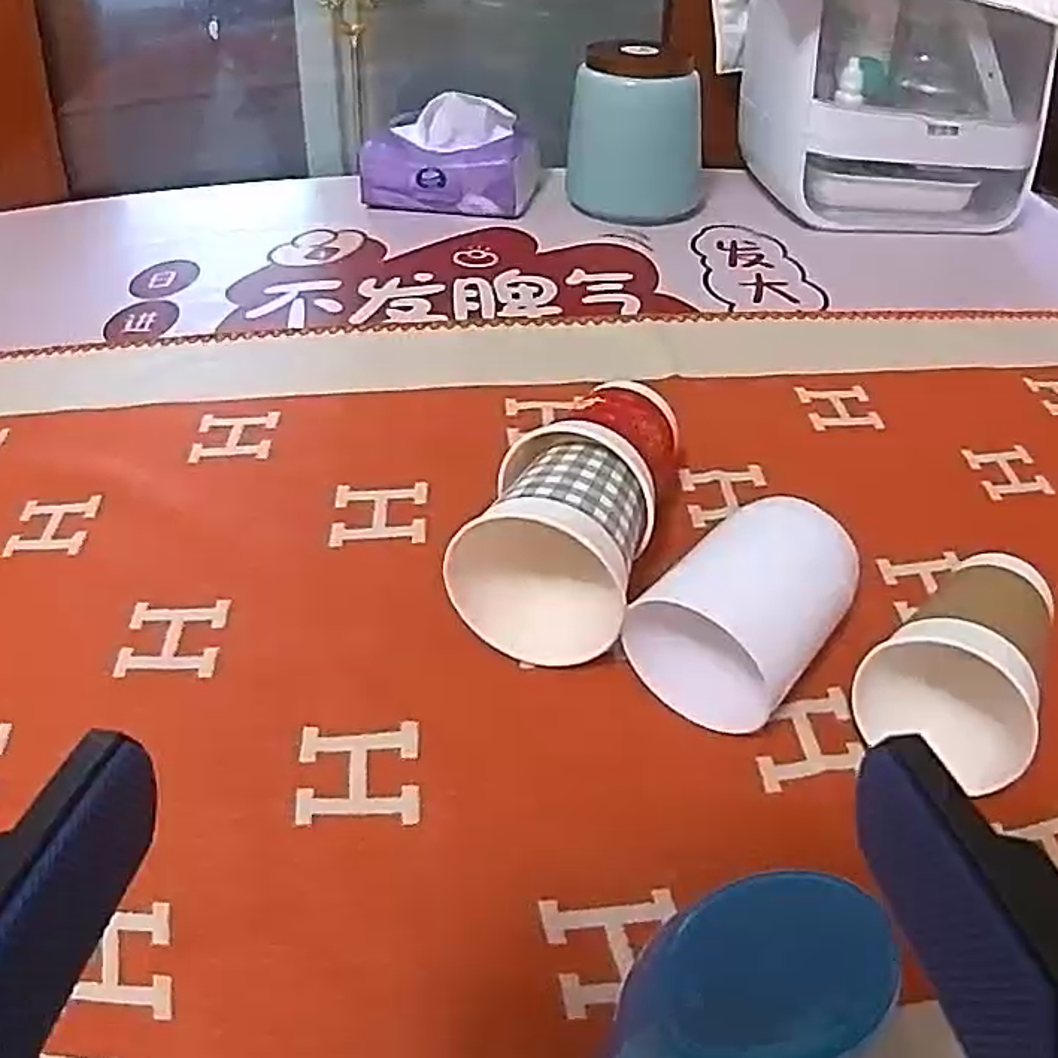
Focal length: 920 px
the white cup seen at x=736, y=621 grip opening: 61 millimeters
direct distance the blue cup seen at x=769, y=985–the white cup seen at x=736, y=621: 154 millimeters
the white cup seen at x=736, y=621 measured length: 100 millimeters
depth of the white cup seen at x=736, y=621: 310 millimeters
